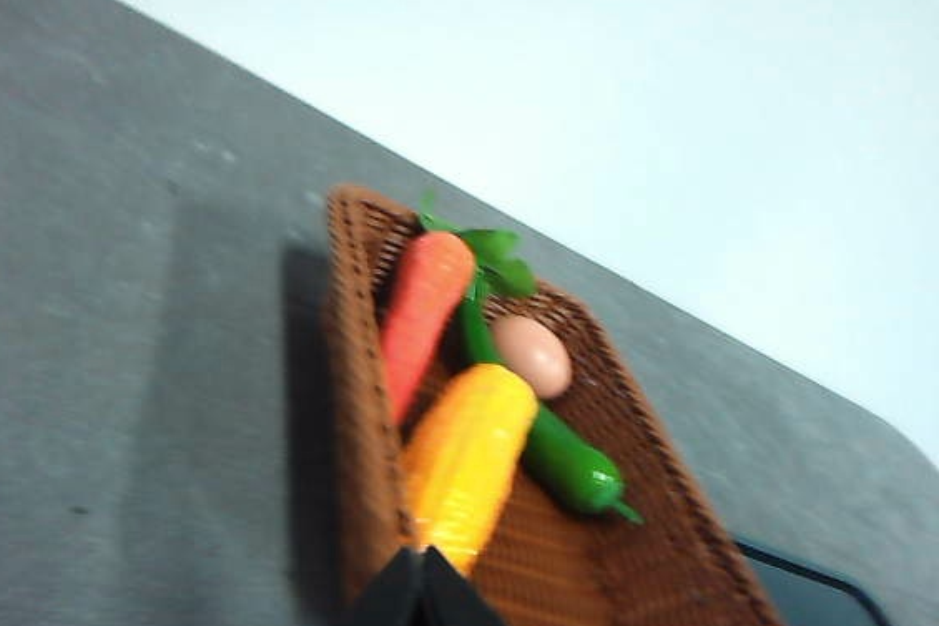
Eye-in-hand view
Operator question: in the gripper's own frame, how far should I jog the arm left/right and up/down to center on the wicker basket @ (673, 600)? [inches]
Right: 4.4 in, then down: 5.4 in.

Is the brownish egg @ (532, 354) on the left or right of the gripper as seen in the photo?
Right.

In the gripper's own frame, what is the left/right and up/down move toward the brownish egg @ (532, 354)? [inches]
Right: 2.5 in, then down: 2.5 in.

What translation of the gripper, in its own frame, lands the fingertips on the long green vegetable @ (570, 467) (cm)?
Right: 7.3 cm, then down: 9.7 cm, then forward: 22.9 cm.

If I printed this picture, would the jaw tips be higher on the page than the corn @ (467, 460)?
Nope.

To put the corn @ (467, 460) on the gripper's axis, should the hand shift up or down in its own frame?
Down.

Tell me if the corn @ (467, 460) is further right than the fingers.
Yep.

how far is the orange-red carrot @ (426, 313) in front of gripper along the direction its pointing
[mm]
255 mm.

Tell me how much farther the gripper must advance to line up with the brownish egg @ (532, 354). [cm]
30.7 cm.

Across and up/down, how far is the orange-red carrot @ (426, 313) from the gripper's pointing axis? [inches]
Right: 0.1 in, then down: 1.0 in.

